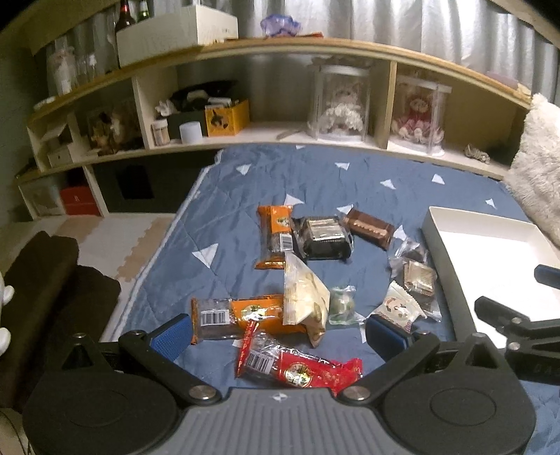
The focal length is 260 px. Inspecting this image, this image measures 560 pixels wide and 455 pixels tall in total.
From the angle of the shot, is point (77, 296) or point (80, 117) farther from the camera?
point (80, 117)

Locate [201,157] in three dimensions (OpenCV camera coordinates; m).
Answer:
(-0.236, -0.293, 0.724)

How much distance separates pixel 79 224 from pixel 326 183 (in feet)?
3.415

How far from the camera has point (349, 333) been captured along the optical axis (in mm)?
293

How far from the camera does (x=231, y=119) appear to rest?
0.681m

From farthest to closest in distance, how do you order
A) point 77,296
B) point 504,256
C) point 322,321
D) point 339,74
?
point 339,74 > point 77,296 > point 504,256 > point 322,321

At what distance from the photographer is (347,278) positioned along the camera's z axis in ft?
1.165

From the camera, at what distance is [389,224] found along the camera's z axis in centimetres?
40.7

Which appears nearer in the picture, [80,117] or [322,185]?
[322,185]

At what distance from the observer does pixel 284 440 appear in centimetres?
4.5

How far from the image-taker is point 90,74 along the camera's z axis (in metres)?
0.554

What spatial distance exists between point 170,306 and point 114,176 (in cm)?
79.0

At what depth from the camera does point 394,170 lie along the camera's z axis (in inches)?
21.90

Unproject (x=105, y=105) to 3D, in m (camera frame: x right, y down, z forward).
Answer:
(-0.741, -0.638, 0.790)

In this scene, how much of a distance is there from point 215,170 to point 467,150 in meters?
0.770

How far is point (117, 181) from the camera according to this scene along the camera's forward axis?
82.4cm

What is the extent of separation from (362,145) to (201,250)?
51.8 cm

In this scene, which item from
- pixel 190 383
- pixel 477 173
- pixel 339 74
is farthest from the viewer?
pixel 477 173

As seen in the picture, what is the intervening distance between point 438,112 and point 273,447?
77.2 centimetres

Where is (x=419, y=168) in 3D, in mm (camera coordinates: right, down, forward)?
(355, -220, 569)

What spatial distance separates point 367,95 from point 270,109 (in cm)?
38.5

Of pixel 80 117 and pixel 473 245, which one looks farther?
pixel 80 117

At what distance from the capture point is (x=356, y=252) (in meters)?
0.388
